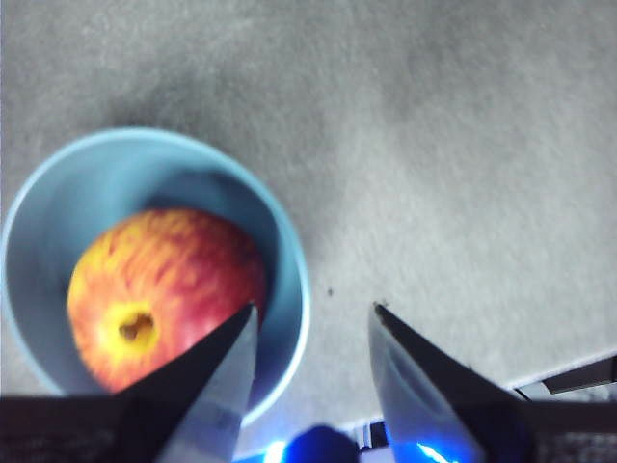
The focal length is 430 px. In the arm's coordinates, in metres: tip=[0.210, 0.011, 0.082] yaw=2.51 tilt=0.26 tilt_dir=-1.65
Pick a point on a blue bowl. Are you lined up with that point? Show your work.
Blue bowl: at (58, 193)
Spot straight below the gripper: (337, 261)
Gap right in the image ≈ -0.105 m
Gap up in the image ≈ 0.033 m
Image right, in the arm's axes = (cos(yaw), sin(yaw)) = (cos(2.51), sin(2.51)) = (-0.807, 0.590)
Image up, in the arm's axes = (-sin(yaw), cos(yaw)) = (-0.590, -0.807)
Move = gap right × image right + gap up × image up = -0.105 × (-0.807, 0.590) + 0.033 × (-0.590, -0.807) = (0.065, -0.089) m
Target = tip + move = (0.210, 0.011) + (0.065, -0.089) = (0.275, -0.078) m
Distance to move = √(0.065² + (-0.089)²) = 0.110 m
Lined up (within 0.02 m)? 0.110 ≥ 0.02, so no
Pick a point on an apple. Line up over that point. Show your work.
Apple: at (163, 288)
Spot straight below the gripper: (337, 261)
Gap right in the image ≈ -0.053 m
Gap up in the image ≈ 0.003 m
Image right, in the arm's axes = (cos(yaw), sin(yaw)) = (cos(2.51), sin(2.51)) = (-0.807, 0.590)
Image up, in the arm's axes = (-sin(yaw), cos(yaw)) = (-0.590, -0.807)
Move = gap right × image right + gap up × image up = -0.053 × (-0.807, 0.590) + 0.003 × (-0.590, -0.807) = (0.041, -0.034) m
Target = tip + move = (0.210, 0.011) + (0.041, -0.034) = (0.251, -0.023) m
Distance to move = √(0.041² + (-0.034)²) = 0.053 m
Lined up before moving (within 0.02 m)? 0.053 ≥ 0.02, so no
